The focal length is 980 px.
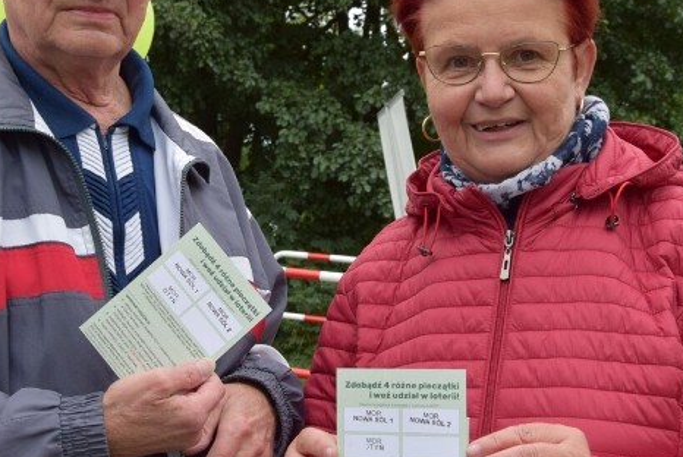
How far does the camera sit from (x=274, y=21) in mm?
11564

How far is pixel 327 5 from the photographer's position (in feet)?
35.6

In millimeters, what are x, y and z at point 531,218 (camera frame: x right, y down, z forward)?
(314, -17, 1669)

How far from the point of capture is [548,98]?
65.3 inches

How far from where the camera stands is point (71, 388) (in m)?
1.55

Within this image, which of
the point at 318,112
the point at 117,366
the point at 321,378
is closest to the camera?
the point at 117,366

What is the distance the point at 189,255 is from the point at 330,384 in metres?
0.40

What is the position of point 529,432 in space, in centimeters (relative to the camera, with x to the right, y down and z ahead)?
(25, 27, 136)

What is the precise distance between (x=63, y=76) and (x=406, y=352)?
2.64ft

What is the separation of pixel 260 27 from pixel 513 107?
9738 millimetres

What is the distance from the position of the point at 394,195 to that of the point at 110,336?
252cm

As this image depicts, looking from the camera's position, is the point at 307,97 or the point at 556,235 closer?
the point at 556,235

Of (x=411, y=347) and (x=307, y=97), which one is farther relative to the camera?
(x=307, y=97)

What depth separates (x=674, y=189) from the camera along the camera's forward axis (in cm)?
164

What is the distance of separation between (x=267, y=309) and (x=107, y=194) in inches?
14.9

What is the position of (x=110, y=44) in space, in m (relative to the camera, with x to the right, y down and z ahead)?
(-0.42, -0.34, 1.75)

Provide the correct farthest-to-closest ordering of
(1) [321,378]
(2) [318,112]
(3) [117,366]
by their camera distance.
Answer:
(2) [318,112] > (1) [321,378] > (3) [117,366]

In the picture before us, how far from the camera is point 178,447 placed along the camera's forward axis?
60.4 inches

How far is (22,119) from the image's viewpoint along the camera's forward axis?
157cm

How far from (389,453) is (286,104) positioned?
9.57 meters

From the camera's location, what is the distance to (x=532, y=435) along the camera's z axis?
4.45ft

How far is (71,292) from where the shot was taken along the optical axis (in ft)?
5.09

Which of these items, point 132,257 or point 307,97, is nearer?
point 132,257
